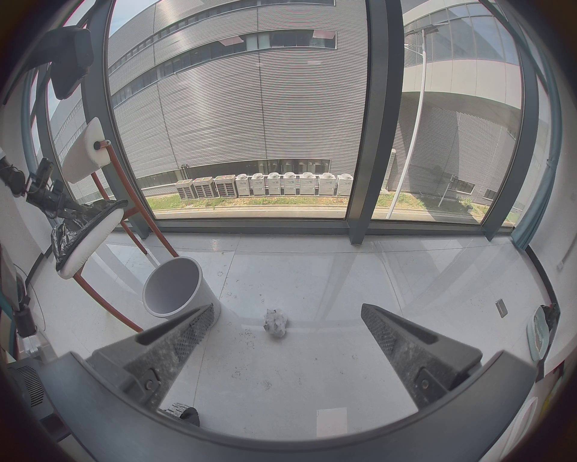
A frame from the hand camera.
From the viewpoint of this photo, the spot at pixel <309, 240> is 88.6 centimetres away.
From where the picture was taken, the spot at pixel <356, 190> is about 75.1 centimetres away.
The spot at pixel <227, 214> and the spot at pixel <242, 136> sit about 49.8 centimetres from each other.
